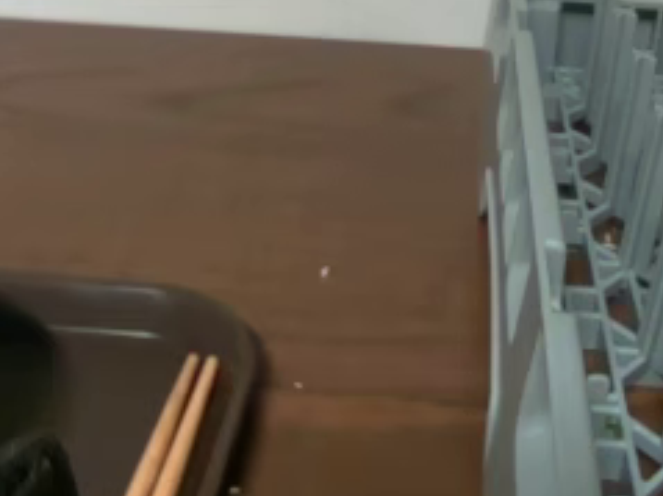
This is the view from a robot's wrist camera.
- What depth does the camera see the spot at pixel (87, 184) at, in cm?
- Its depth is about 46.2 centimeters.
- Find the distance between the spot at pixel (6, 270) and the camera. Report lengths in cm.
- I'd say 39.1 centimeters.
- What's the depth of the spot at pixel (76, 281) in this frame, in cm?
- I'd say 38.1 centimeters.
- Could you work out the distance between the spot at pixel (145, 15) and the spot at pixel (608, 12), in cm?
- Somewhere around 30.5 centimeters.
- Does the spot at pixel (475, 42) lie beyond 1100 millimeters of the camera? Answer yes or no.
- No
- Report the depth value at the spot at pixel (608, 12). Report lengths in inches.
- Estimated at 19.7 inches.
